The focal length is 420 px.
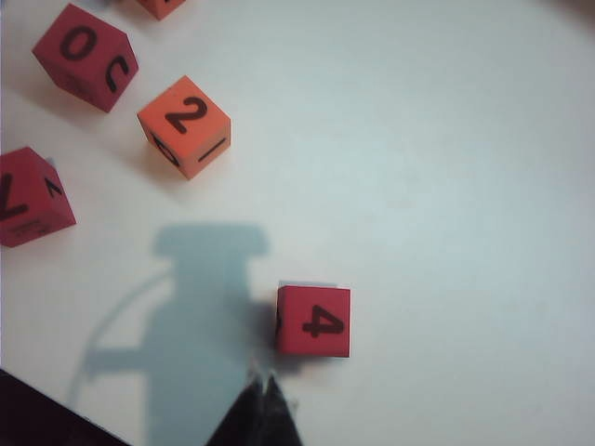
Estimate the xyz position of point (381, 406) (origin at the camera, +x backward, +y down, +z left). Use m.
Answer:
(-0.358, 0.156, -0.066)

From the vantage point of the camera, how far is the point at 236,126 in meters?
0.389

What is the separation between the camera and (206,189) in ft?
1.220

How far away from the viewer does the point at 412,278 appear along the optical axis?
38.7 cm

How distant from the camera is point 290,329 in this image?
0.310 m

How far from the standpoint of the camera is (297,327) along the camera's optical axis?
311mm

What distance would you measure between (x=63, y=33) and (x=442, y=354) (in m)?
0.408

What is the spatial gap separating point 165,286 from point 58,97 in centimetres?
18.9

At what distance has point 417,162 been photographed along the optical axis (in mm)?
414

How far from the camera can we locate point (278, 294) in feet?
1.148

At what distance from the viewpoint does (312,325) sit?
31.3 centimetres

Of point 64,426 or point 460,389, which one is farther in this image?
point 64,426

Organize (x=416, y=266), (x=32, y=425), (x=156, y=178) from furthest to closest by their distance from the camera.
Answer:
(x=32, y=425) → (x=416, y=266) → (x=156, y=178)

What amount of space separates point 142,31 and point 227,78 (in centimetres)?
8.8

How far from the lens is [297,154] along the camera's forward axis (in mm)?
394

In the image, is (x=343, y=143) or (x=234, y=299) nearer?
(x=234, y=299)

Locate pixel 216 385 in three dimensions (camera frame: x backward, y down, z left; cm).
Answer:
(-33.9, 13.1, 6.9)

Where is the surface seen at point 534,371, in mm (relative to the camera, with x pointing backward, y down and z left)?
(-388, 137, -211)

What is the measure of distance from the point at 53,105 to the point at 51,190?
9.6cm

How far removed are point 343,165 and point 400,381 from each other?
7.82 inches

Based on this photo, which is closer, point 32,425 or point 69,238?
point 69,238

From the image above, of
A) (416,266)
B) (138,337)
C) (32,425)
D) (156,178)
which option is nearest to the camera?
(138,337)

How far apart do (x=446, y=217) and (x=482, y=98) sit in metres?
0.139
